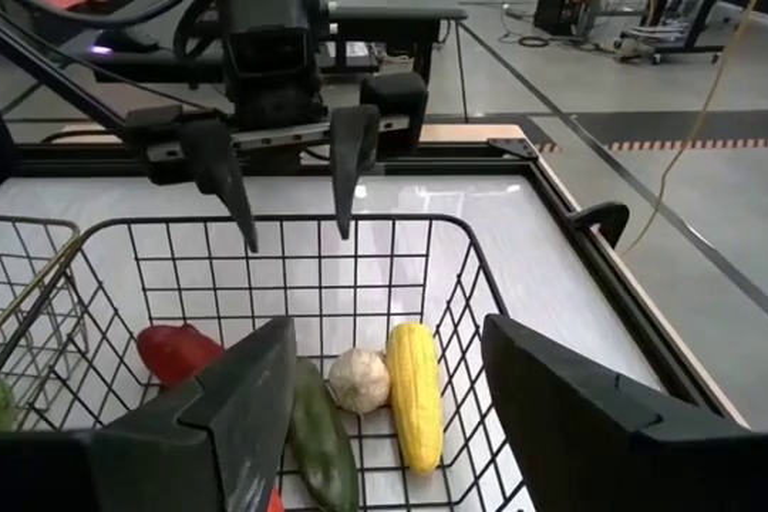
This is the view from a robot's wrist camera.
Input: Which side of the frame should the dark green cucumber be slid toward to align with the gripper?
Output: Right
Input: For the red chilli, the stationary target, which direction must the dark green cucumber be moved horizontally in the image?
Output: Left
Input: Is 32 cm of forward travel too little to carry the fingertips to the point where they line up with the red chilli?
Output: No
Input: To put the dark green cucumber at the red chilli, which way in the frame must it move? Answer with up or down.
Output: Up
